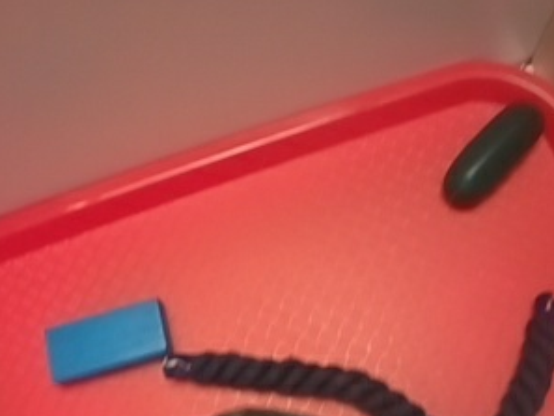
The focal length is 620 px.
Judging by the image, how wide do you think the dark grey oval pebble is? Give it in cm. A rough figure will do. Spell it out.
three centimetres

Not the length, the width: how wide is the flat bright blue box? Give it in cm. A rough figure will do. Spell it out.
three centimetres

How long does the flat bright blue box measure from end to end? Give it in cm. A rough figure will do. Spell it out.
six centimetres

how long the dark grey oval pebble is? Give it in cm. A rough figure will do. Spell it out.
seven centimetres

Please report the distance between the lens and the flat bright blue box. Give it in cm. A rough figure will do. Spell it out.
thirty-two centimetres

